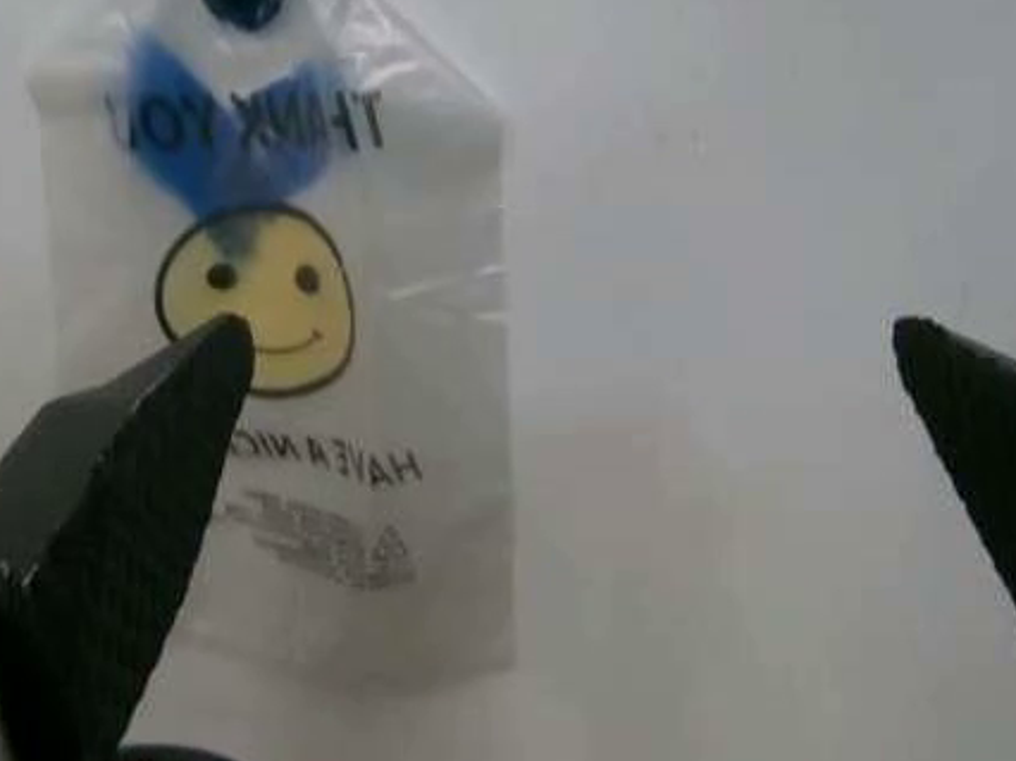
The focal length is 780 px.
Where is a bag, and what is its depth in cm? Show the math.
Position in the image: (294, 175)
Opposite edges: (56, 288), (504, 277)
Span in pixels = √((504 - 56)² + (288 - 277)²) = 448 px
Actual span ≈ 27.3 cm
Distance from the camera = focal length · actual span / span in pixels = 780 · 27.3 / 448 = 47.5 cm
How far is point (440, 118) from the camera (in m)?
0.417
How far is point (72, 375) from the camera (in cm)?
47.8
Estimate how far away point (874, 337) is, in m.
0.414
